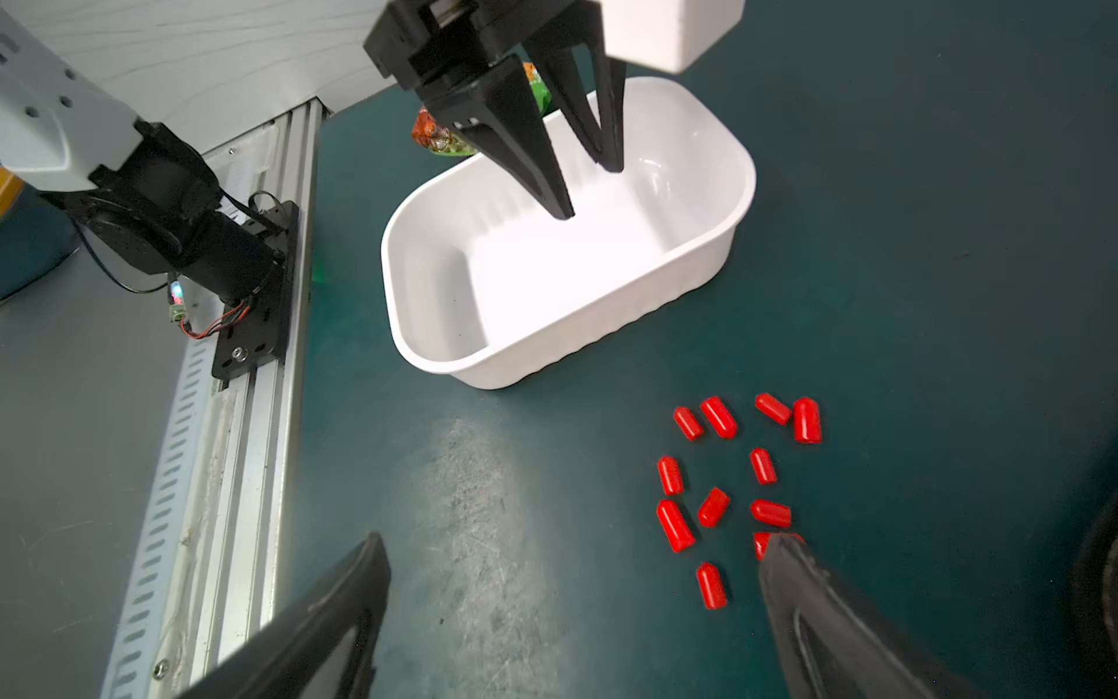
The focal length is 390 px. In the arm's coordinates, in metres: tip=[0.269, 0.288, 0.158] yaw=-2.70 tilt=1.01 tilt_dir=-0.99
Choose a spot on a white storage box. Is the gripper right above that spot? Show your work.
White storage box: pixel (510, 285)
Spot straight below the gripper: (627, 579)
Offset right in the image ≈ -0.085 m
Offset up in the image ≈ 0.205 m
Image right, in the arm's axes = (cos(yaw), sin(yaw)) = (cos(-2.70), sin(-2.70)) = (-0.904, -0.427)
Image up, in the arm's axes = (-sin(yaw), cos(yaw)) = (0.427, -0.904)
Move = offset right × image right + offset up × image up = -0.085 × (-0.904, -0.427) + 0.205 × (0.427, -0.904) = (0.164, -0.149) m
New position = tip + move = (0.269, 0.288) + (0.164, -0.149) = (0.433, 0.139) m
Length of the move = √(0.164² + (-0.149)²) = 0.222 m
Lined up (within 0.02 m)? 0.222 ≥ 0.02, so no
